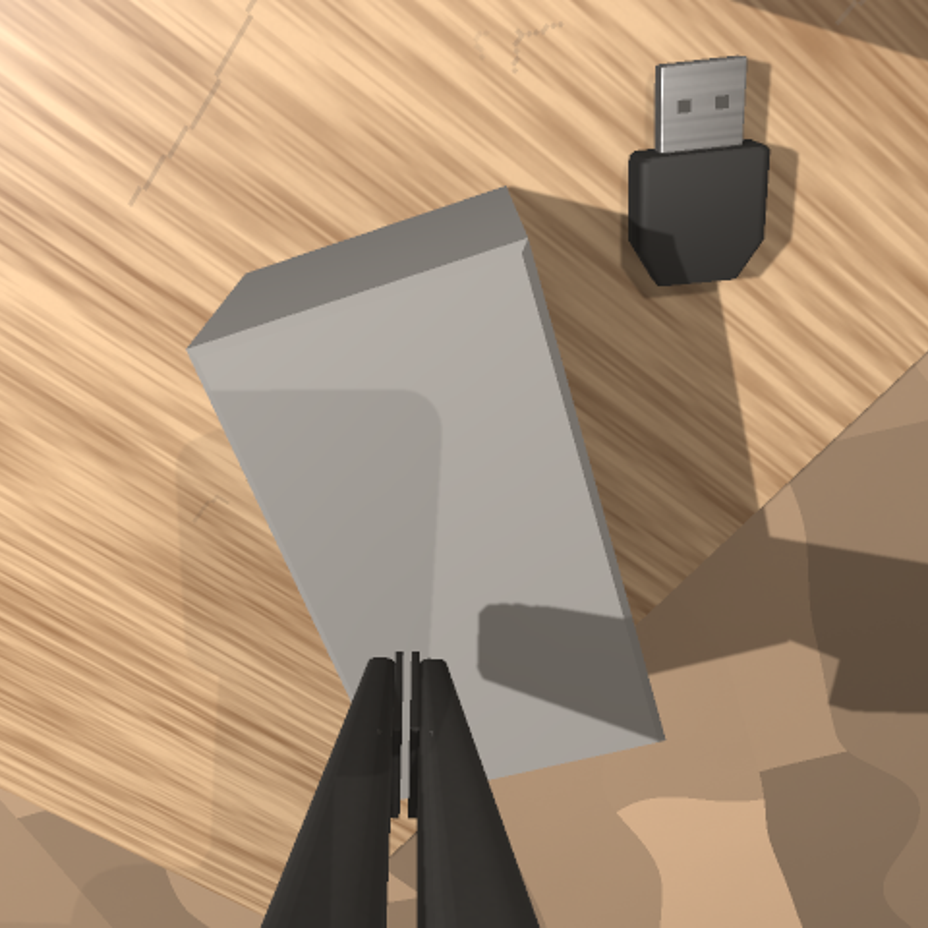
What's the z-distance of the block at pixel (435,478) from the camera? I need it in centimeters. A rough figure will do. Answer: 12 cm.
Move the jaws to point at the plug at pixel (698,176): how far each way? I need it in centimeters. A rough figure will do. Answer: Right: 4 cm, then up: 6 cm.
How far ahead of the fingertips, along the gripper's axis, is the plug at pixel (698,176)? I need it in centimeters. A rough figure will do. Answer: 4 cm.
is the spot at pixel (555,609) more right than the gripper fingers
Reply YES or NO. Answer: YES.
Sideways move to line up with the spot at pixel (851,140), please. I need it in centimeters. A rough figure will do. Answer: Right: 7 cm.
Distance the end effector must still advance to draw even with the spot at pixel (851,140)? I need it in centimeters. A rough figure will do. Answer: 5 cm.
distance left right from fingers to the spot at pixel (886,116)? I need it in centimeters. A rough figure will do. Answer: Right: 7 cm.
